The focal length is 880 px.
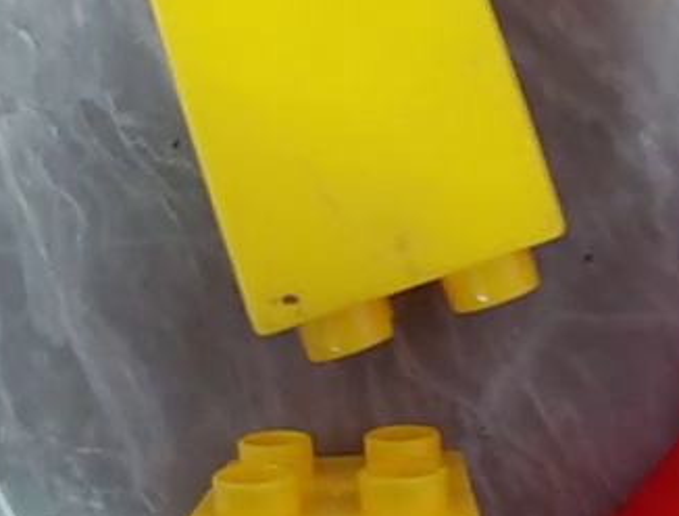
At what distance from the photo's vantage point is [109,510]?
0.120 meters

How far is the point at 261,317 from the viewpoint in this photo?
0.085 metres

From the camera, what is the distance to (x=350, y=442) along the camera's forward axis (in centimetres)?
11.7

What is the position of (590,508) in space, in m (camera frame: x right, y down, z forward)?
(0.035, 0.035, 0.115)

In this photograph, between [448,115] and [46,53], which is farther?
[46,53]

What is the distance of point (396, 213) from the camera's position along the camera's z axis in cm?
8.4

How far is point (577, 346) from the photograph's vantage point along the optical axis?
114 millimetres

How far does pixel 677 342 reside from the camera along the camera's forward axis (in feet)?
0.372

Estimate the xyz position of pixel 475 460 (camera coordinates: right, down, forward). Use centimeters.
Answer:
(1.8, 2.7, 11.6)

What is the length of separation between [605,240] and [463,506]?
1.64 inches

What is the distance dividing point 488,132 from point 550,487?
56 millimetres

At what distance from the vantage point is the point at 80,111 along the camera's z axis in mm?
117

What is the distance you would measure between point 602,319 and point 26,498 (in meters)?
0.086

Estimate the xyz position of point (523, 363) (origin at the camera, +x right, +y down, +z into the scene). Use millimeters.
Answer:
(24, 14, 115)

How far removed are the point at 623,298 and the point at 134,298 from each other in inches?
2.60

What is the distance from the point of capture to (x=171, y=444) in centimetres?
11.8

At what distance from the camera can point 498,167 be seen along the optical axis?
0.272 ft

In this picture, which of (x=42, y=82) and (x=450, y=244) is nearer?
(x=450, y=244)

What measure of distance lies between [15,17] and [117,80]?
0.063 ft

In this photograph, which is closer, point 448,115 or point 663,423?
point 448,115
